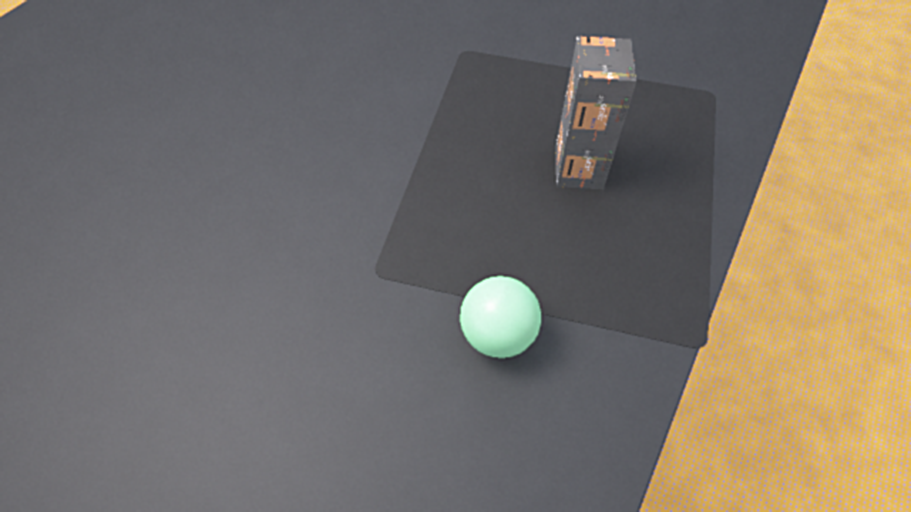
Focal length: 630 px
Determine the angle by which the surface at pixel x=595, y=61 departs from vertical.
roughly 90°
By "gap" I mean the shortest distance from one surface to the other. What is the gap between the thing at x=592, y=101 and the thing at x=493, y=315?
roughly 0.150 m
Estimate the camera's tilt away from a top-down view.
roughly 35°
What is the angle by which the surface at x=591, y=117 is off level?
roughly 90°
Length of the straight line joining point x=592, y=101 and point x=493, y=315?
roughly 0.212 m
